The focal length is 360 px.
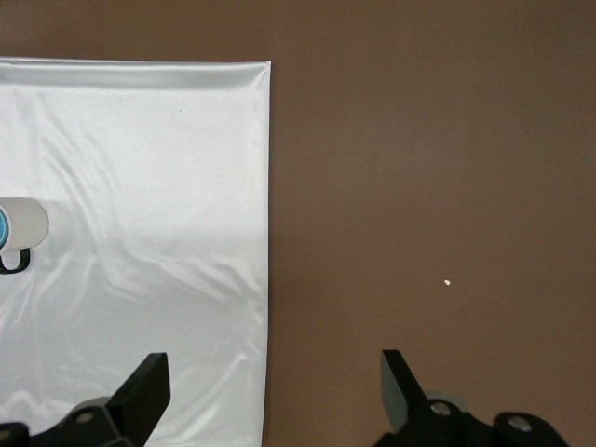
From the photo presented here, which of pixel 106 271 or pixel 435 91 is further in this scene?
pixel 106 271

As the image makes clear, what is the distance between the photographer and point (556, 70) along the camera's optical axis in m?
0.562

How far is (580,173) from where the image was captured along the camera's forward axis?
57.4 cm

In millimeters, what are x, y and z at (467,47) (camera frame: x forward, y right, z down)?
(565, 265, -282)

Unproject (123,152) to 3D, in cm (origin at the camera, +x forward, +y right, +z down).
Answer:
(60.4, -29.8, -12.3)

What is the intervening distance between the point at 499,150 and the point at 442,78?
147 millimetres

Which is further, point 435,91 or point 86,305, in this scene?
point 86,305

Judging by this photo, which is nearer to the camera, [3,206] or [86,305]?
[3,206]

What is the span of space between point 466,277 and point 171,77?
23.20 inches

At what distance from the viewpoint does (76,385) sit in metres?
0.646

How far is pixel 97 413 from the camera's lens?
0.344 feet

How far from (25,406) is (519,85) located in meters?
1.017

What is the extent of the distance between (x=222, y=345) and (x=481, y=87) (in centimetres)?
60.8

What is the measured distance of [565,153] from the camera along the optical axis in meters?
0.572

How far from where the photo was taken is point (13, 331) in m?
0.640

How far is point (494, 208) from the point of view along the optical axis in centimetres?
58.6

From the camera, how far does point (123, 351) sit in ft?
2.087

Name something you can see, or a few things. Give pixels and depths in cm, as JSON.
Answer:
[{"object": "mug", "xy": [29, 222], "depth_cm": 57.5}]
